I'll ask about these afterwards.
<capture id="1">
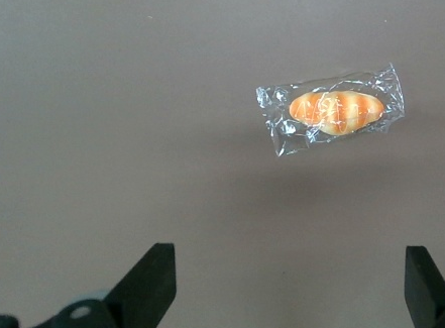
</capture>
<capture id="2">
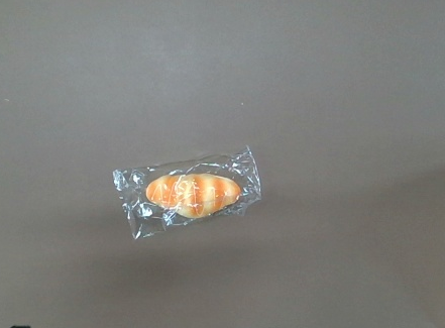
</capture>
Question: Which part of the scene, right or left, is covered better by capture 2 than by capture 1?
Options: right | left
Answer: right

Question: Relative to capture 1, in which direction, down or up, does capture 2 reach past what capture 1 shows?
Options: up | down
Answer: up

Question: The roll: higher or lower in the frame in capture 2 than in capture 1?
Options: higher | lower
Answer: lower

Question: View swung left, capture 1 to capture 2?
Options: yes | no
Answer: no

